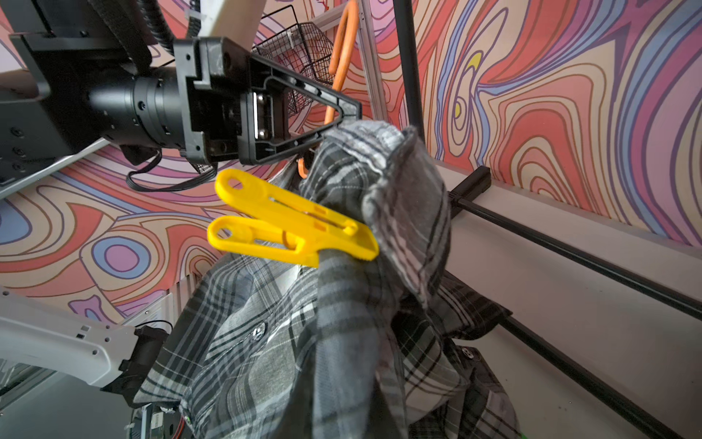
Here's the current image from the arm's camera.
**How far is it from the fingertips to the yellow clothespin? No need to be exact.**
55 millimetres.

